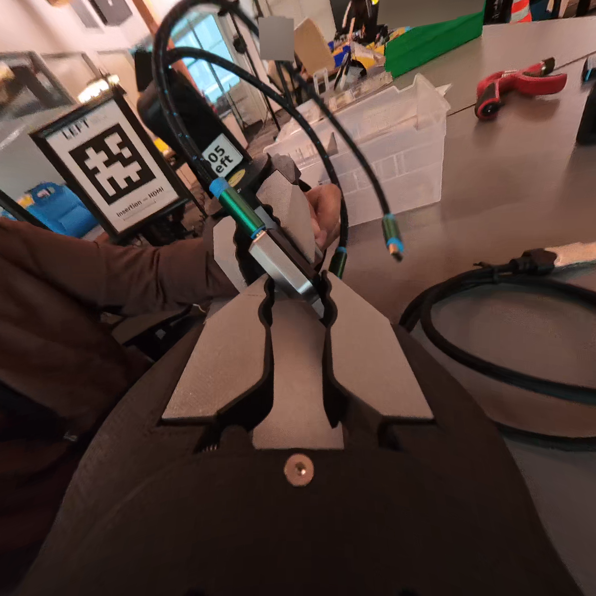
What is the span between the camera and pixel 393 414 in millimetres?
64

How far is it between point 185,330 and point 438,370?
4.989 feet

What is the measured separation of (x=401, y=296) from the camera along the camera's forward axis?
0.797 ft

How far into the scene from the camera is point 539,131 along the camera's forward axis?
32.8 cm

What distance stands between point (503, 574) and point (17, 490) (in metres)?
0.428

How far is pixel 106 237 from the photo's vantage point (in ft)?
4.216

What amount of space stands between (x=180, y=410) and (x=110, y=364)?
0.401 metres

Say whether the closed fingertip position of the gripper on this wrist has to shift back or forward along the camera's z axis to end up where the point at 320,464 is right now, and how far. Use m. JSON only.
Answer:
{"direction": "back", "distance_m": 0.102}

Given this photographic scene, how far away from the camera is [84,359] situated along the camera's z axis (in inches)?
13.55

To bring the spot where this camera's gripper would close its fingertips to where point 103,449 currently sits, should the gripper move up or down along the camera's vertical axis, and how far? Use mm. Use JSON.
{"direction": "down", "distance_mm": 48}

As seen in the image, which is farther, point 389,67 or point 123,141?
point 389,67

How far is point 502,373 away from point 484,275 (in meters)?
0.089

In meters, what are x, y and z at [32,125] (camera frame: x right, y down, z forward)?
(-3.372, -2.194, 3.175)

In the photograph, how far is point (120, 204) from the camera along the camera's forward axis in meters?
0.692

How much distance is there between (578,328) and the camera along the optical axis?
0.541ft

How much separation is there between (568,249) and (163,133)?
1.065 feet

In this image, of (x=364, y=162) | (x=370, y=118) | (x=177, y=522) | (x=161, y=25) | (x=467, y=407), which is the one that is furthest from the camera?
(x=370, y=118)

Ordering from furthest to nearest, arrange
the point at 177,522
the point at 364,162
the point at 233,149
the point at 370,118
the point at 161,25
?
the point at 370,118 > the point at 364,162 > the point at 233,149 > the point at 161,25 > the point at 177,522

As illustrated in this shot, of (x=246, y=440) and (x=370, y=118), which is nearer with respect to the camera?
(x=246, y=440)

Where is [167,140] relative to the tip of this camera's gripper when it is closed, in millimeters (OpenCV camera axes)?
(-102, -110, 44)

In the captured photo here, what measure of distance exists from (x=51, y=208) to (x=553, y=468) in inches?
87.54

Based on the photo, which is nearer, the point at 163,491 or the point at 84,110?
the point at 163,491

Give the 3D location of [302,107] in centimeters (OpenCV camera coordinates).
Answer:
(2.6, -102.6, 134.5)

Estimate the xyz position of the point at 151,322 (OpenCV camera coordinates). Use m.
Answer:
(-0.318, 0.053, 0.542)

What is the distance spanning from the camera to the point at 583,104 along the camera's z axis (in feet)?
1.071

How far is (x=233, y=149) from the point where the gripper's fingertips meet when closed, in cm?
15.0

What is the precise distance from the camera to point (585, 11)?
257.9 cm
